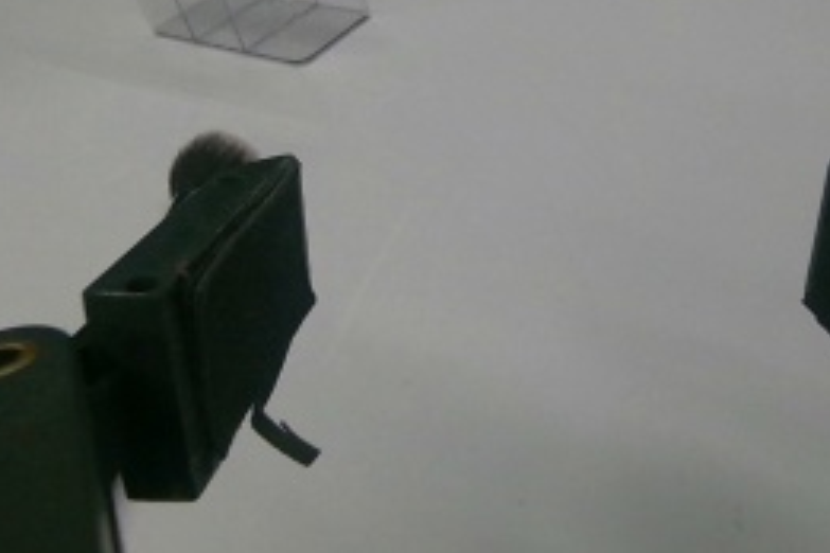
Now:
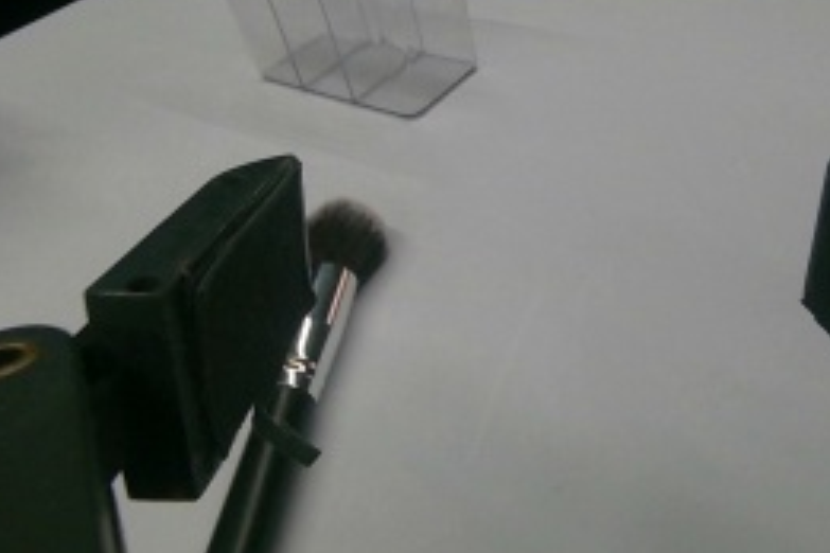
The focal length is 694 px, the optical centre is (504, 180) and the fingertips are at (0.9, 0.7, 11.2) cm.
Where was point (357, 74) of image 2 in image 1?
[248, 27]
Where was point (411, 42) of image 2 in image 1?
out of view
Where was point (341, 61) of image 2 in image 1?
[233, 16]
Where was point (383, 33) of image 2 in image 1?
out of view
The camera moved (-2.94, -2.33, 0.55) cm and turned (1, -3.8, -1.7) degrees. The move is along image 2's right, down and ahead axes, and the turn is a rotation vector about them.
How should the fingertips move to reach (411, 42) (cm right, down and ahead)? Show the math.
Same point in image 1: out of view, so can't triangulate
Depth by eye ≈ 33.3 cm
Right of the camera = (x − centre x) × depth / focal length = (411 − 504) × 33.3 / 694 = -4.5 cm
Down from the camera = (y − centre y) × depth / focal length = (42 − 180) × 33.3 / 694 = -6.6 cm
From the fingertips = (right, down, depth) − fingertips = (-4.5, -6.6, 33.3) − (0.9, 0.7, 11.2) = (-5.4, -7.3, 22.1) cm
If I closed now, would that point be between the fingertips? no
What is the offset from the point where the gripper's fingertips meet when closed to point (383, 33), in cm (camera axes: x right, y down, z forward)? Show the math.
Same point in image 1: out of view, so can't triangulate
Depth by eye ≈ 31.9 cm
Right of the camera = (x − centre x) × depth / focal length = (383 − 504) × 31.9 / 694 = -5.6 cm
Down from the camera = (y − centre y) × depth / focal length = (33 − 180) × 31.9 / 694 = -6.8 cm
From the fingertips = (right, down, depth) − fingertips = (-5.6, -6.8, 31.9) − (0.9, 0.7, 11.2) = (-6.5, -7.5, 20.7) cm
If I closed now, would that point be between the fingertips? no
